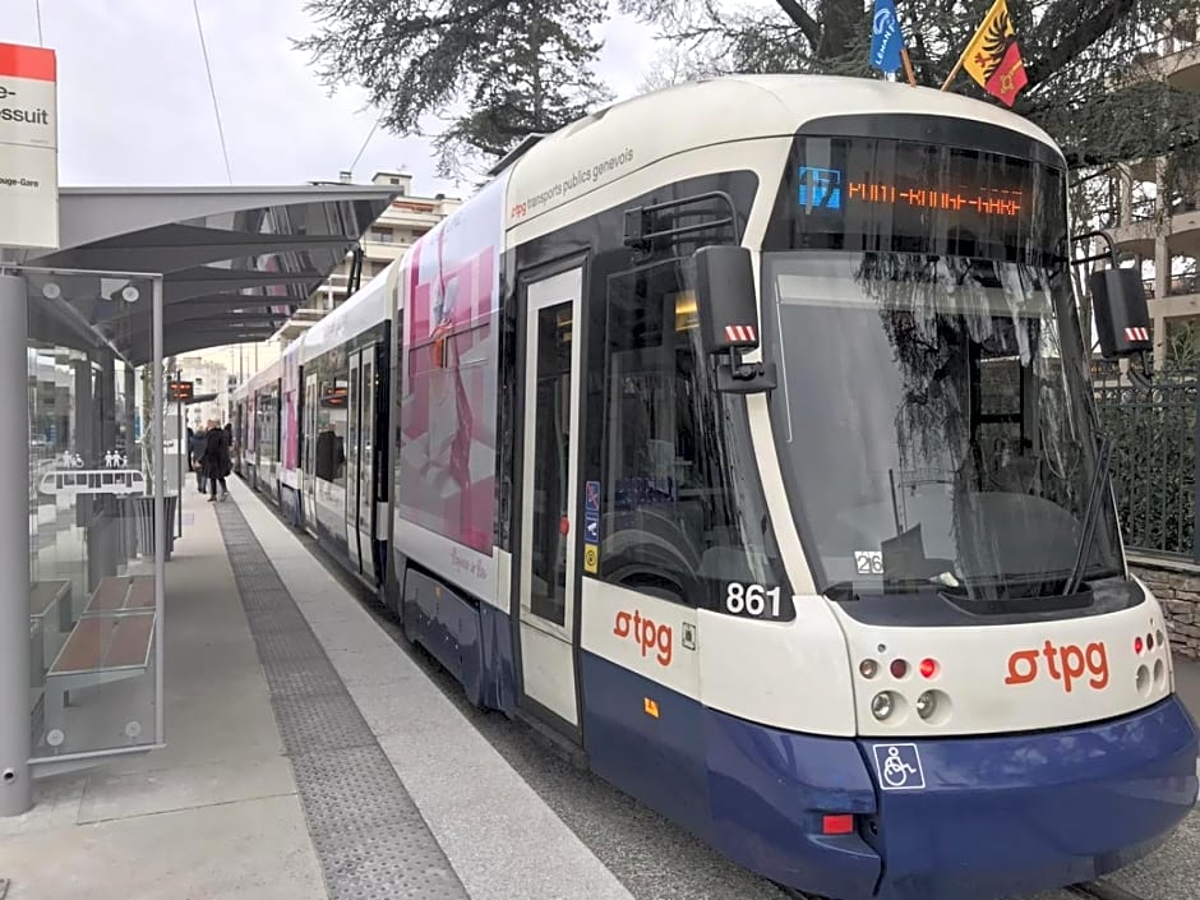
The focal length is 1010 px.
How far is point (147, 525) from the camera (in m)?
5.699
